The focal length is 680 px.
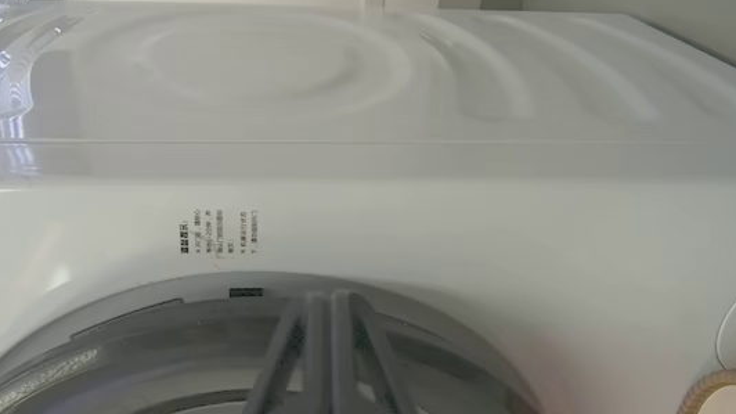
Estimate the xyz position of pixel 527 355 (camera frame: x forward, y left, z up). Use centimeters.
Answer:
(45.1, -10.3, -9.6)

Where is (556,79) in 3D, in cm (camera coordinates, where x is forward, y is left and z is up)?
(54.5, -14.7, 10.0)

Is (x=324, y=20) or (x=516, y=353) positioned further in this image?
(x=324, y=20)

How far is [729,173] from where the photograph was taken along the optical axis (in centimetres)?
41.6

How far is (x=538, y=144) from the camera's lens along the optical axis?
17.08 inches

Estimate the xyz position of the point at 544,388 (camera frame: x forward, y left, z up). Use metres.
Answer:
(0.470, -0.119, -0.123)

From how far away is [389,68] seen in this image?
21.39 inches

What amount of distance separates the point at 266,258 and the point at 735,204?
275 millimetres

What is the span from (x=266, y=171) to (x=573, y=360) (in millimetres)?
241

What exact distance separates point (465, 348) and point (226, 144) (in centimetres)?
18.8

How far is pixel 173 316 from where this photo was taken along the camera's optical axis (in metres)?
0.364

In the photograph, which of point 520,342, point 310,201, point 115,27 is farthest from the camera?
point 115,27

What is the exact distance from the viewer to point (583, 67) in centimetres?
57.3

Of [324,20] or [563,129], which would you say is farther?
[324,20]

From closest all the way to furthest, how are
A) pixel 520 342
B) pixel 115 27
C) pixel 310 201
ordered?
pixel 310 201
pixel 520 342
pixel 115 27

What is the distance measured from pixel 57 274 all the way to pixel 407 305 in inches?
7.99

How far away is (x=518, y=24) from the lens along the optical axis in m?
0.678

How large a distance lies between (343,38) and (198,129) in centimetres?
22.5

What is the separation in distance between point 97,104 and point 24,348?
16.5 centimetres

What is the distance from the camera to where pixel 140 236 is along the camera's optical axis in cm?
36.4

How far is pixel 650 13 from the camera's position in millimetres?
723

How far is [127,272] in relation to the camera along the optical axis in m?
0.375

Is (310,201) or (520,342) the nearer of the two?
(310,201)
